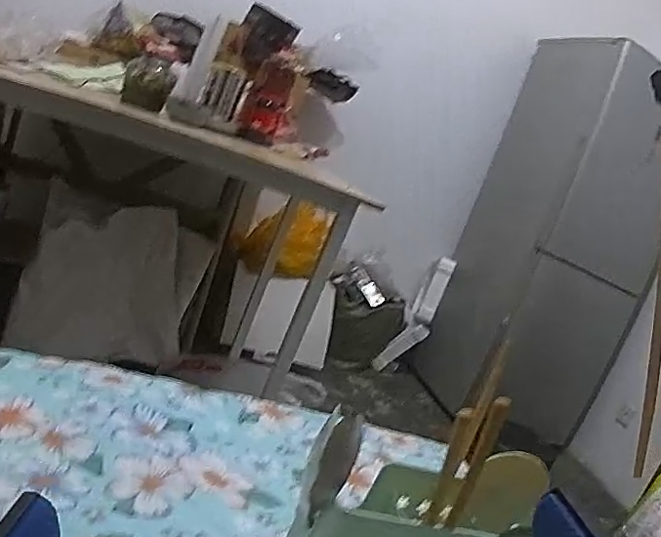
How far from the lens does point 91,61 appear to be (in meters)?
1.766

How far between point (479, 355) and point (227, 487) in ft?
6.155

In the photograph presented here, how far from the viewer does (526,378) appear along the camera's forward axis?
2.214m

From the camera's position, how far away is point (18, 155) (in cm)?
192.0

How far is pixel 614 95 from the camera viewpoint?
6.418ft

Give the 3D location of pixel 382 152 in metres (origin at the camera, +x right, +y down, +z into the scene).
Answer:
(0.216, -0.484, 2.470)

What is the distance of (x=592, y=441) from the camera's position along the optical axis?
2.365 metres

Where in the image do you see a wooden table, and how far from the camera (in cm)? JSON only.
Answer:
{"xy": [98, 102], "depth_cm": 102.4}

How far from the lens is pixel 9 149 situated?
76.39 inches

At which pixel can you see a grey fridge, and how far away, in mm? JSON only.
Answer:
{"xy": [576, 239], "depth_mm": 2092}

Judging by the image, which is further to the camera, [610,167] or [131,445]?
[610,167]

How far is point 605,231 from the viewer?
211.1cm

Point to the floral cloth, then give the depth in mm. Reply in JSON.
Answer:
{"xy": [138, 522], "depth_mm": 373}

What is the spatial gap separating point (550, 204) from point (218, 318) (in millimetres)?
1262

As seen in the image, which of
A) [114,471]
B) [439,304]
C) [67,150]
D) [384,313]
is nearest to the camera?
[114,471]

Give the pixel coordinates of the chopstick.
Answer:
(658, 297)

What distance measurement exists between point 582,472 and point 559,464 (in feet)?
0.389

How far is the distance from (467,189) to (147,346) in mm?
1575

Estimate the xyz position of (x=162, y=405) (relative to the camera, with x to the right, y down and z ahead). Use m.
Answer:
(-0.157, 0.127, 0.537)

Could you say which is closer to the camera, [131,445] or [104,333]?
[131,445]

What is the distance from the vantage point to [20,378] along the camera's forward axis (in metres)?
0.502
